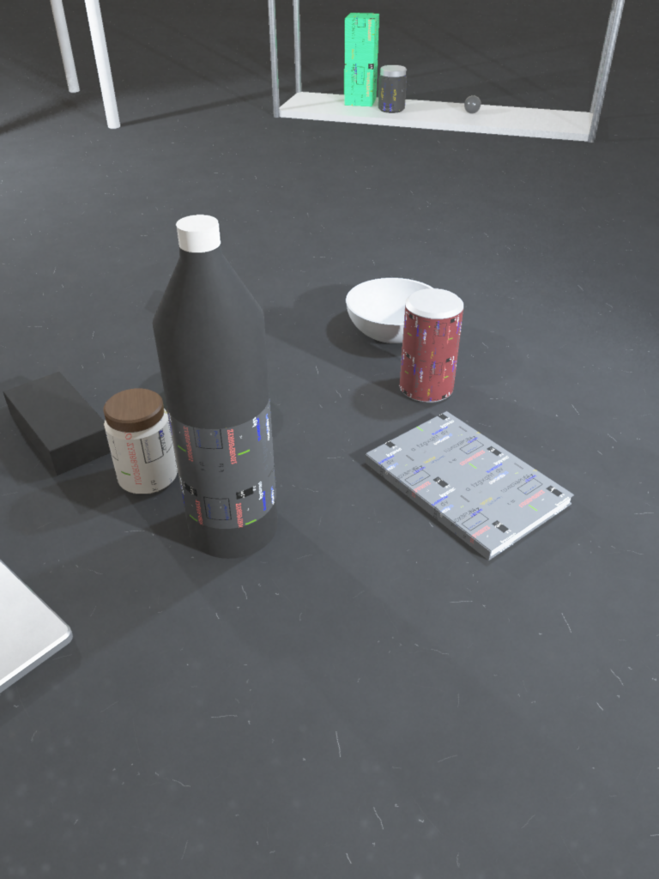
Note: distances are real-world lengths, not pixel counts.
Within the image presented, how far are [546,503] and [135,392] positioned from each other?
426mm

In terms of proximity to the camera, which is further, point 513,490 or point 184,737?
point 513,490

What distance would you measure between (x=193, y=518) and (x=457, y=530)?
253mm

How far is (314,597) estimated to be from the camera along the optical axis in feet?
2.17

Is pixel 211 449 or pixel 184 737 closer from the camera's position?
pixel 184 737

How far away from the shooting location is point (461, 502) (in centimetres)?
73.9

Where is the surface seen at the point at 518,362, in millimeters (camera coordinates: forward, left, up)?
(961, -246, 100)

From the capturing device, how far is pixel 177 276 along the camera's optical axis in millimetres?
551

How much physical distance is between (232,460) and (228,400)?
0.203 feet

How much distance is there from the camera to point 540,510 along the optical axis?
2.395ft

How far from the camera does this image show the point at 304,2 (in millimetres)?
3165

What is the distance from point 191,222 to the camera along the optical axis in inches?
21.22

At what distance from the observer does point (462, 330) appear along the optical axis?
102.6 centimetres

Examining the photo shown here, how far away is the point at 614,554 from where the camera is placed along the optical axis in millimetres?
701

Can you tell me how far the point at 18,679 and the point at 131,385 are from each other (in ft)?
1.37

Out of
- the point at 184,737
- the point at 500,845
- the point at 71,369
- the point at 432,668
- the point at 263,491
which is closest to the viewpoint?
the point at 500,845

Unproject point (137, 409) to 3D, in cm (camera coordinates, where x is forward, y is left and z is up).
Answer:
(72.0, 18.7, 2.9)
